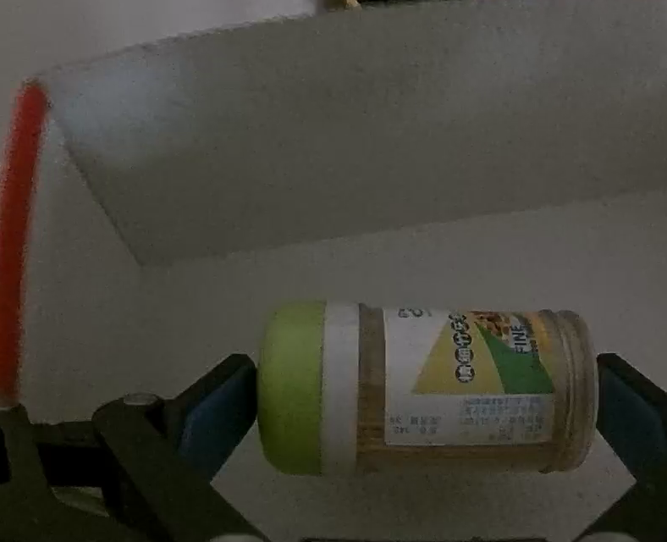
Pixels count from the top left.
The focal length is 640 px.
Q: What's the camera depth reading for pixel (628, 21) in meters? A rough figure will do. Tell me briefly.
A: Maybe 0.16 metres.
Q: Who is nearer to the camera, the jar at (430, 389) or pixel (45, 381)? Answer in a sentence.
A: That's the jar at (430, 389).
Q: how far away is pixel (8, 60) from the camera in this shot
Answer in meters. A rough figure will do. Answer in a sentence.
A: It's 0.86 metres away.
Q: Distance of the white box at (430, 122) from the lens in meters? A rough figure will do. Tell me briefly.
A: About 0.19 metres from the camera.
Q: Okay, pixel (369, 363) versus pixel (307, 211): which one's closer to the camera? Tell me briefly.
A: Pixel (369, 363), I think.
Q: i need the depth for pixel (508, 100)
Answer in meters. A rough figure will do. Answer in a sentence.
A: I'd say 0.19 metres.
